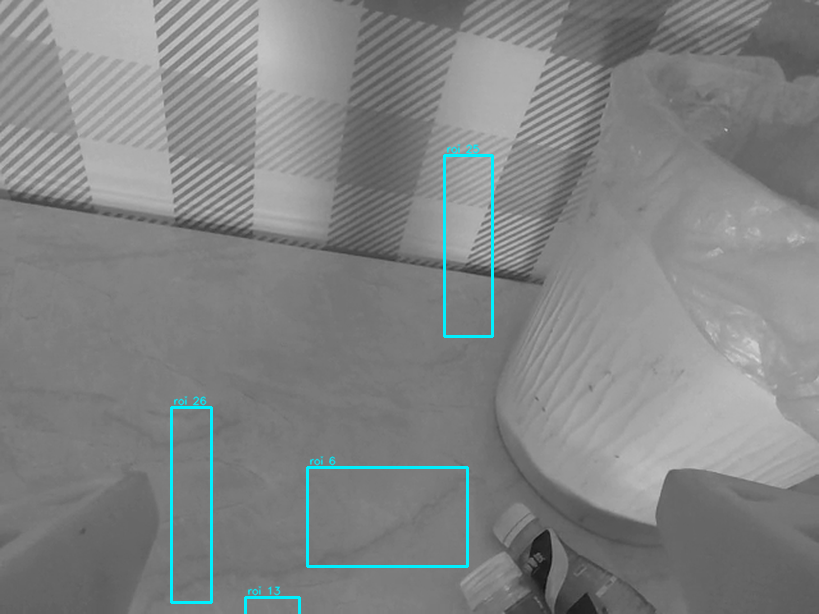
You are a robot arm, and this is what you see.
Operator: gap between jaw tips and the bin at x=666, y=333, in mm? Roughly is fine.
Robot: Approx. 233mm
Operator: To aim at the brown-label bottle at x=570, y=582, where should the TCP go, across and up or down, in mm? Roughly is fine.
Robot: Right 113mm and down 241mm
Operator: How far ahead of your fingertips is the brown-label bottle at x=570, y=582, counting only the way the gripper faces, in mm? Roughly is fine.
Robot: Approx. 153mm
